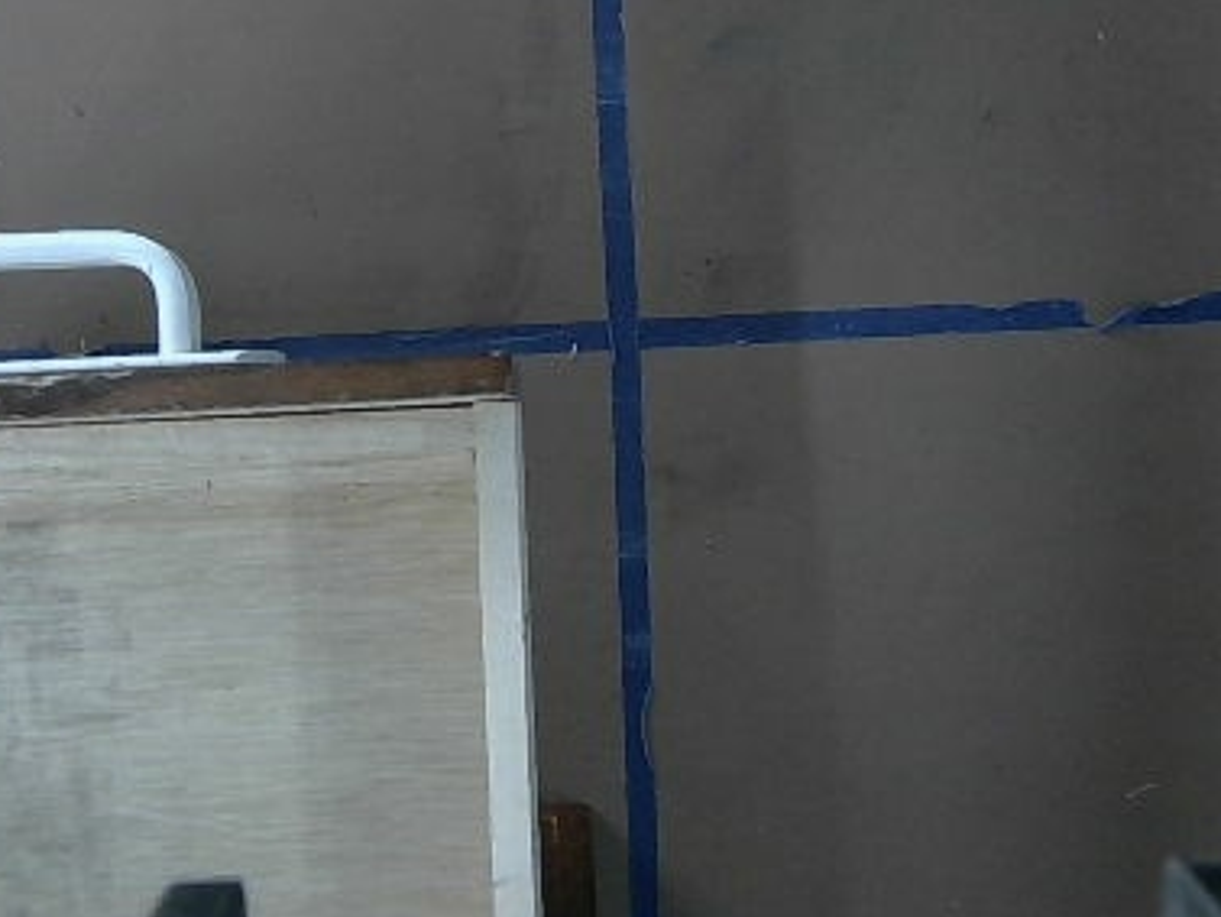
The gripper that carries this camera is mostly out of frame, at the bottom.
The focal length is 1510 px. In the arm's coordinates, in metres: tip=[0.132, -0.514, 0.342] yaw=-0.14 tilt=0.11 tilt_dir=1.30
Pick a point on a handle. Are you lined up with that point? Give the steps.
Handle: at (27, 251)
Spot straight below the gripper: (616, 531)
Gap right in the image ≈ -0.139 m
Gap up in the image ≈ 0.086 m
Image right, in the arm's axes = (cos(yaw), sin(yaw)) = (cos(-0.14), sin(-0.14)) = (0.990, -0.140)
Image up, in the arm's axes = (-sin(yaw), cos(yaw)) = (0.140, 0.990)
Move = gap right * image right + gap up * image up = -0.139 * (0.990, -0.140) + 0.086 * (0.140, 0.990) = (-0.126, 0.105) m
Goal = tip + move = (0.132, -0.514) + (-0.126, 0.105) = (0.006, -0.409) m
Distance to move = sqrt((-0.126)^2 + 0.105^2) = 0.164 m
Lined up (within 0.02 m)? 0.164 >= 0.02, so no
